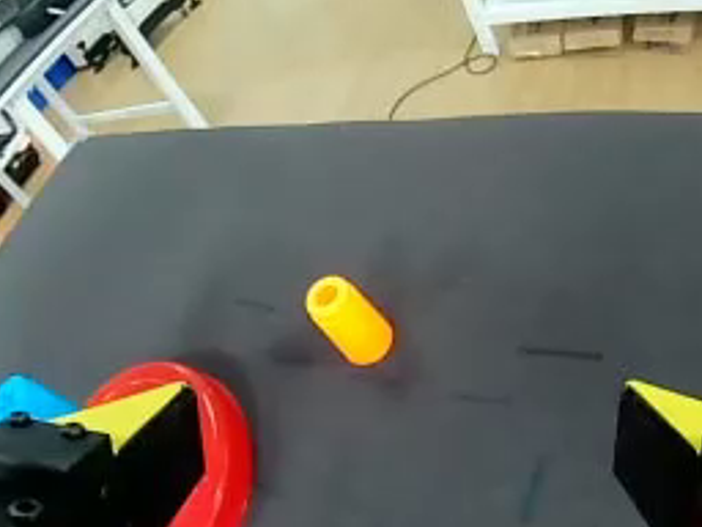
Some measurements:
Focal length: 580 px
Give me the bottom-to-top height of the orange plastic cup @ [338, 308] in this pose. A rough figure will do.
In this pose, the height of the orange plastic cup @ [338, 308] is 5 centimeters.
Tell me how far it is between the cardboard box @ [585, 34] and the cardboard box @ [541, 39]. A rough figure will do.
The estimated distance from the cardboard box @ [541, 39] to the cardboard box @ [585, 34] is 13 centimeters.
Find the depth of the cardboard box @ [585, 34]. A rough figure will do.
In camera coordinates, the cardboard box @ [585, 34] has a depth of 155 centimeters.
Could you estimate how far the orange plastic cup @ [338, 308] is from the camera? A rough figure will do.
Seen from the camera, the orange plastic cup @ [338, 308] lies at a depth of 30 centimeters.
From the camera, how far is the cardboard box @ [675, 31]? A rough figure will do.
In this image, the depth of the cardboard box @ [675, 31] is roughly 141 centimeters.
